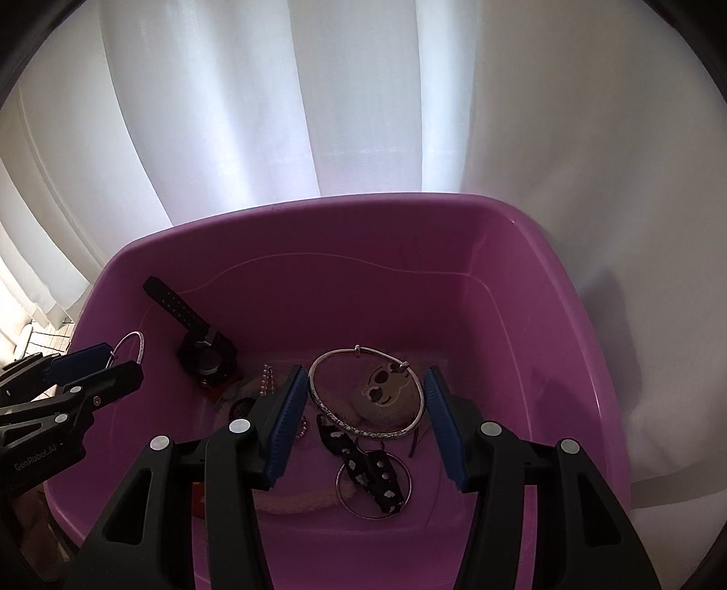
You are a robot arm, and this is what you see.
Prompt: Tell me how far it is between the black spotted strap at <363, 463> and pixel <303, 513>. Report lengths in cm. Just the number.
Response: 8.0

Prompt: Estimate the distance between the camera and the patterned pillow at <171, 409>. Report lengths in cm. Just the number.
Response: Not in frame.

Prompt: Point to the watch, then give the depth in cm.
Response: <204, 345>, 26.3 cm

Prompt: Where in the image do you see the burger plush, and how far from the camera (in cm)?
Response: Not visible.

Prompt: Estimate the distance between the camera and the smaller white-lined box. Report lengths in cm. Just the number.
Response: Not found.

